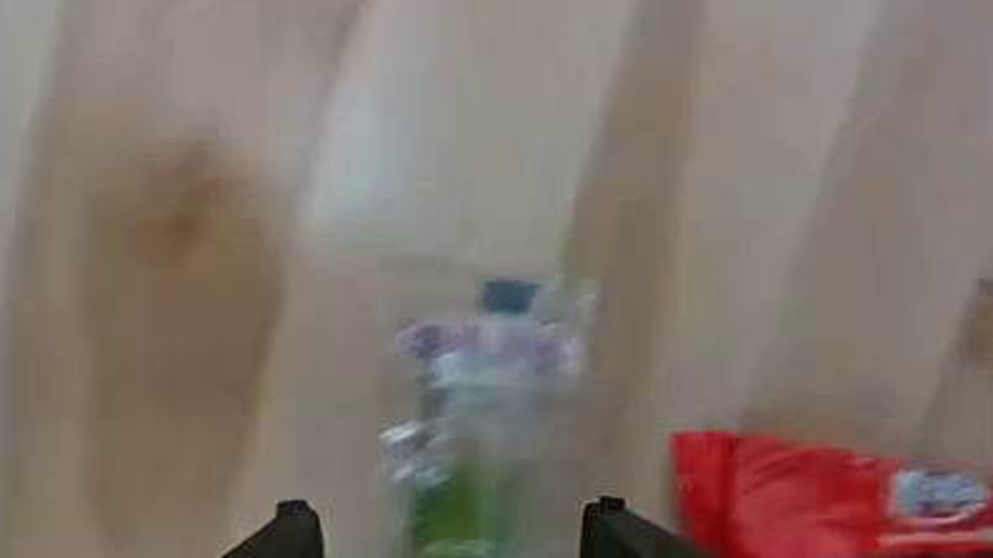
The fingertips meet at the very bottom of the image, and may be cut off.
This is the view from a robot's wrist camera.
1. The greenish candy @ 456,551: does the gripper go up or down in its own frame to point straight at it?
down
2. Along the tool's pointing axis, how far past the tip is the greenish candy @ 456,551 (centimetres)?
3.3
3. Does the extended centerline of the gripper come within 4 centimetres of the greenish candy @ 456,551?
yes
